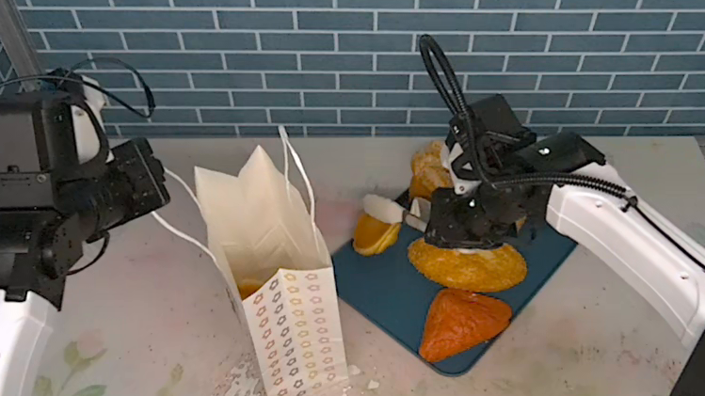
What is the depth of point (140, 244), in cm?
109.7
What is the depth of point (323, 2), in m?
1.073
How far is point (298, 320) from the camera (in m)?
0.818
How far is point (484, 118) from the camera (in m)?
0.705
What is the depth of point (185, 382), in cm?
94.9
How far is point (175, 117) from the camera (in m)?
1.251
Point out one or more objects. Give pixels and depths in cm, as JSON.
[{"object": "orange triangular bread", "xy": [456, 322], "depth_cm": 95.5}]
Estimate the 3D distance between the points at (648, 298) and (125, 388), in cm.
69.7
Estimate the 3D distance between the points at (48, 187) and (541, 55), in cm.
85.3
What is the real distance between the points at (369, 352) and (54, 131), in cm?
58.1
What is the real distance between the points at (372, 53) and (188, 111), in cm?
35.0
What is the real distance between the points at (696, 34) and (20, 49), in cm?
109.1
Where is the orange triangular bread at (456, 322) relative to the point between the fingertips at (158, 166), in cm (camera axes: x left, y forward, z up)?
-34.0, 22.9, -20.3
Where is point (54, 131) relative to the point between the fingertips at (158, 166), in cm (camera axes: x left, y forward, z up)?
1.6, -20.4, 1.7
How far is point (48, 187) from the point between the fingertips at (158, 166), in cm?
22.2
